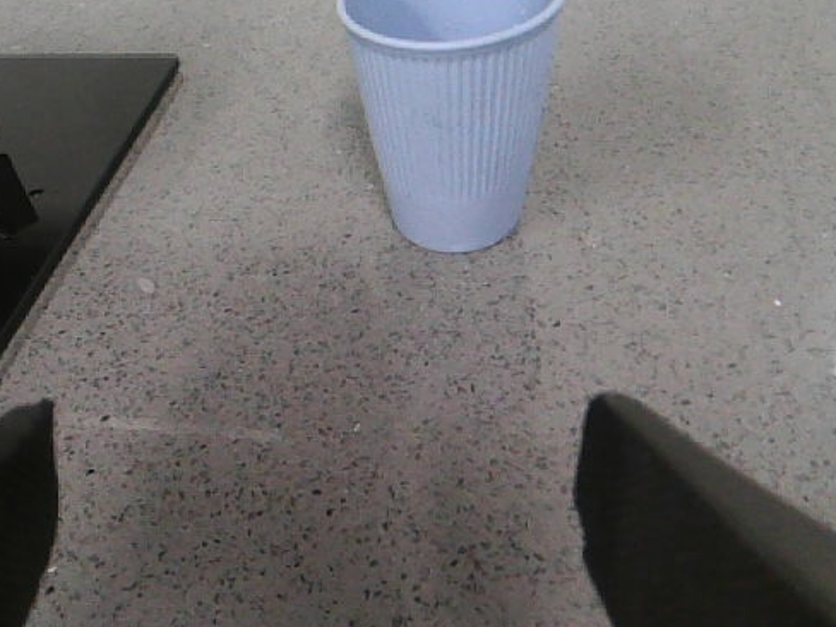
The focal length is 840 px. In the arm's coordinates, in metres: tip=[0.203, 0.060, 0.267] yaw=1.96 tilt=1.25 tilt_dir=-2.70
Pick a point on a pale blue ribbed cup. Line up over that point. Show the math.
Pale blue ribbed cup: pixel (449, 19)
Spot straight below the gripper: below the image
Gap right in the image ≈ 0.045 m
Gap up in the image ≈ 0.250 m
Image right, in the arm's axes = (cos(yaw), sin(yaw)) = (cos(1.96), sin(1.96)) = (-0.379, 0.925)
Image up, in the arm's axes = (-sin(yaw), cos(yaw)) = (-0.925, -0.379)
Move = gap right × image right + gap up × image up = 0.045 × (-0.379, 0.925) + 0.250 × (-0.925, -0.379) = (-0.248, -0.053) m
New position = tip + move = (0.203, 0.060) + (-0.248, -0.053) = (-0.045, 0.007) m
Distance to move = √((-0.248)² + (-0.053)²) = 0.254 m
Lined up before moving (within 0.02 m)? 0.254 ≥ 0.02, so no
